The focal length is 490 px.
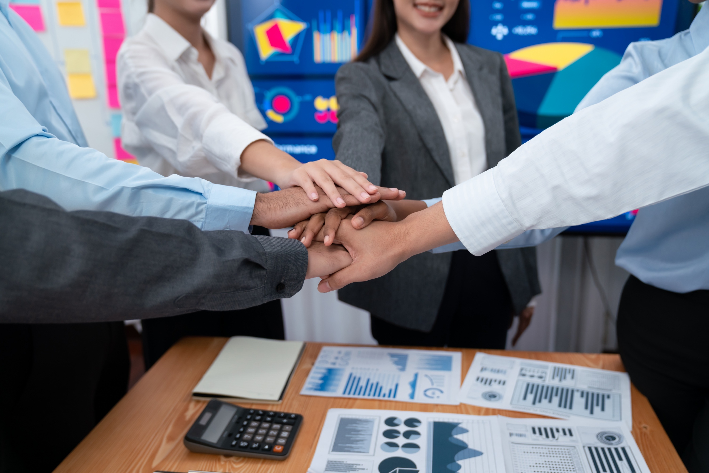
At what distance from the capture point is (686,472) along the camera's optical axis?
32.6 inches

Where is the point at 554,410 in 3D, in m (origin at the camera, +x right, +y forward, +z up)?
(0.41, 1.01, -0.36)

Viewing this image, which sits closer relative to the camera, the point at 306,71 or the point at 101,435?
the point at 101,435

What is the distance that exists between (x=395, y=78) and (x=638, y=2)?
4.17 feet

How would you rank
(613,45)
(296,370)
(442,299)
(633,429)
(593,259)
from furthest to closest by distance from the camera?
(593,259)
(613,45)
(442,299)
(296,370)
(633,429)

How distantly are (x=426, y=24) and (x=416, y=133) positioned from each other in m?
0.34

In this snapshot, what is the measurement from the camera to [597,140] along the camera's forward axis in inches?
31.7

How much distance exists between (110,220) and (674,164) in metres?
0.89

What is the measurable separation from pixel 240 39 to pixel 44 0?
103 centimetres

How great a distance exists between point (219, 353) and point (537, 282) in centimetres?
107

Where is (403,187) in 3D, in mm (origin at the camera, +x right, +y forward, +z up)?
(147, 1475, 146)

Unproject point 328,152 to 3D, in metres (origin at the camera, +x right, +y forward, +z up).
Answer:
(-0.13, 2.44, 0.42)

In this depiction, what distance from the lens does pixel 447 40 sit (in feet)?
5.47

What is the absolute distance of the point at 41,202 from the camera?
0.72 metres

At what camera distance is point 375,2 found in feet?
5.09

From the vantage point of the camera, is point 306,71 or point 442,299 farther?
point 306,71

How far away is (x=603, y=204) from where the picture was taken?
2.70 ft

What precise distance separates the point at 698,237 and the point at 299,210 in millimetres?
828

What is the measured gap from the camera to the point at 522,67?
2186mm

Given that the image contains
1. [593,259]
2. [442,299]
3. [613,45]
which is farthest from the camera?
[593,259]

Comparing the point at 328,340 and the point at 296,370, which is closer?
the point at 296,370

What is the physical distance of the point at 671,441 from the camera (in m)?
1.07

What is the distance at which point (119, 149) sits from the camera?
2633 millimetres
